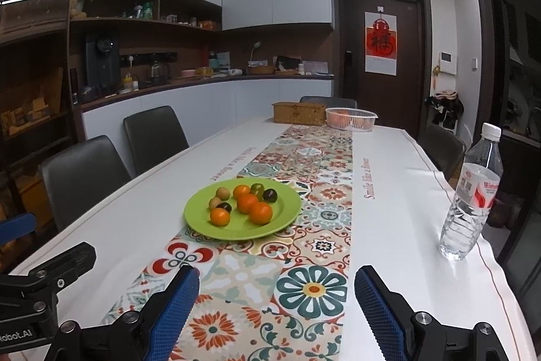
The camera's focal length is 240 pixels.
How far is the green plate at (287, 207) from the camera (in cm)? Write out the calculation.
Actual size ≈ 21.5 cm
Edges: (184, 214), (300, 203)
Size in pixels = √((300 - 184)² + (214 - 203)²) = 117 px
Distance = focal length · actual size / size in pixels = 240 · 21.5 / 117 = 44.1 cm
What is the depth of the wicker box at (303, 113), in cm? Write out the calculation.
Actual size ≈ 25.7 cm
Edges: (273, 112), (325, 115)
Size in pixels = √((325 - 273)² + (115 - 112)²) = 52 px
Distance = focal length · actual size / size in pixels = 240 · 25.7 / 52 = 118.6 cm
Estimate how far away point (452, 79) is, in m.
1.669
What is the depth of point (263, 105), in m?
2.110
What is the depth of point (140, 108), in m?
1.091
